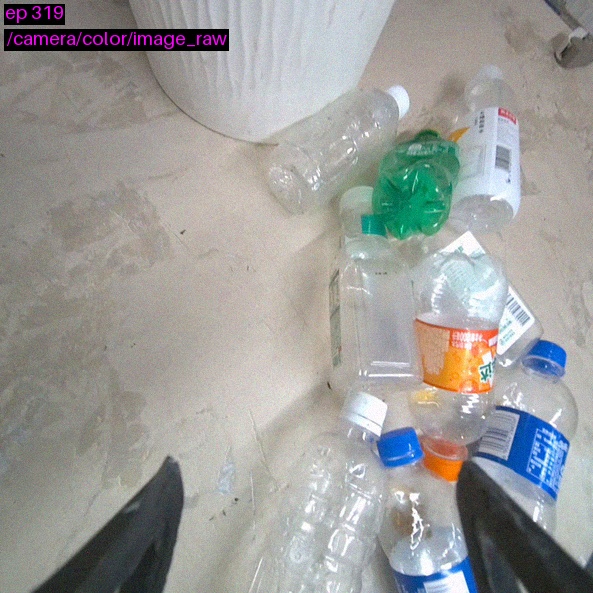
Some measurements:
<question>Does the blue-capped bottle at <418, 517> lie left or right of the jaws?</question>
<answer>The side of the gripper that the blue-capped bottle at <418, 517> is on is the right.</answer>
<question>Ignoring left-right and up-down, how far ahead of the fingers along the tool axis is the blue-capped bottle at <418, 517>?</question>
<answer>To be level with the blue-capped bottle at <418, 517>, the gripper must still advance 67 mm.</answer>
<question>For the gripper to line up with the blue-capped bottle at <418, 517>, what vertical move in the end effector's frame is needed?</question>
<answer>On the wrist cam picture, the blue-capped bottle at <418, 517> is away from where the fingers aim, vertically, by 133 mm down.</answer>
